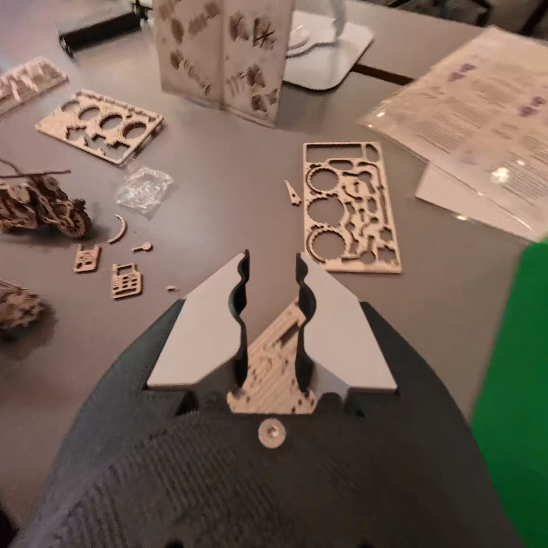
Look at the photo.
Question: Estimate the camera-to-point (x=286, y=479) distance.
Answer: Its depth is about 4.3 centimetres.

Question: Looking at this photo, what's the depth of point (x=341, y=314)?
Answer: I'd estimate 8.6 centimetres.

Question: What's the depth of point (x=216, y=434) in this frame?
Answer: Maybe 5.0 centimetres.

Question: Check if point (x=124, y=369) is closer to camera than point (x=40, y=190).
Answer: yes

